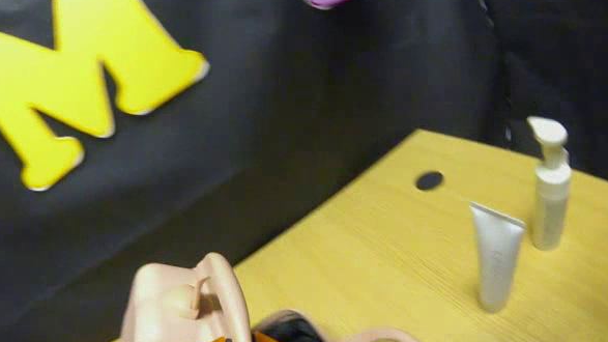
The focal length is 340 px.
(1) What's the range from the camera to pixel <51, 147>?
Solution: Close to 37.9 centimetres.
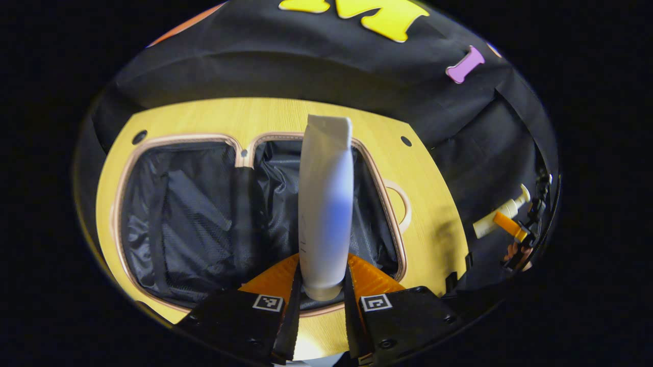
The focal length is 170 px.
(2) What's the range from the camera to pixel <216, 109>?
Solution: Close to 29.4 centimetres.
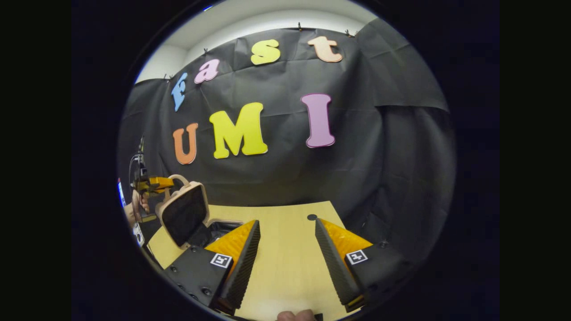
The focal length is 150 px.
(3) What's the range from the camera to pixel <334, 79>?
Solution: Close to 64.4 centimetres.
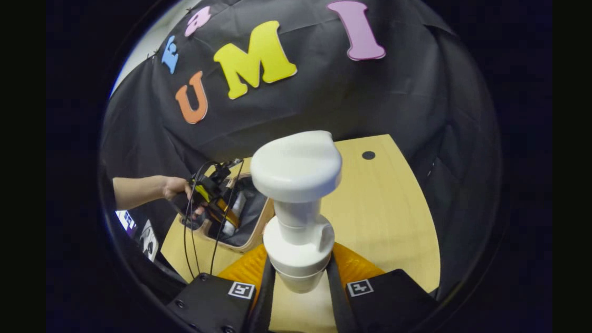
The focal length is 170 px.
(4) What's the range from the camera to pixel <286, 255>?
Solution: Close to 8.4 centimetres.
